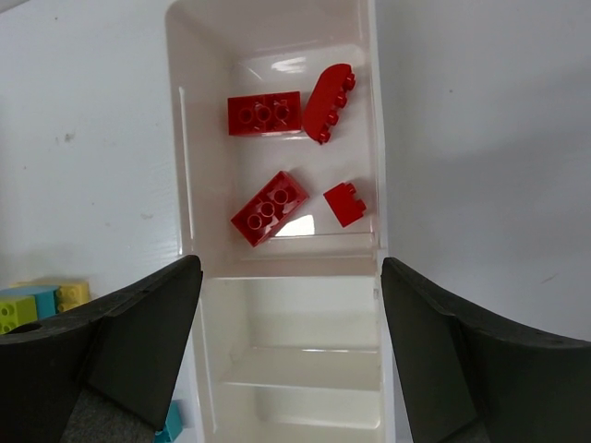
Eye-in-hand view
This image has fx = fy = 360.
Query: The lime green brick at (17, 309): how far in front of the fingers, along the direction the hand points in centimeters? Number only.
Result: 6.3
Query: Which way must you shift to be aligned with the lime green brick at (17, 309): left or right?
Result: left
